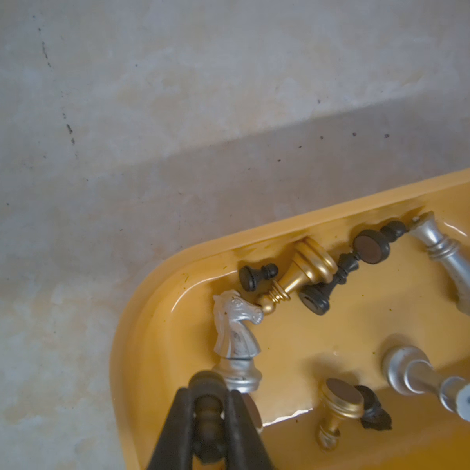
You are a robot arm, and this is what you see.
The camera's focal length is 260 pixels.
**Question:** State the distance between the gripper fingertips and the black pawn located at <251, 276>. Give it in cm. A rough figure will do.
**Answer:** 8cm

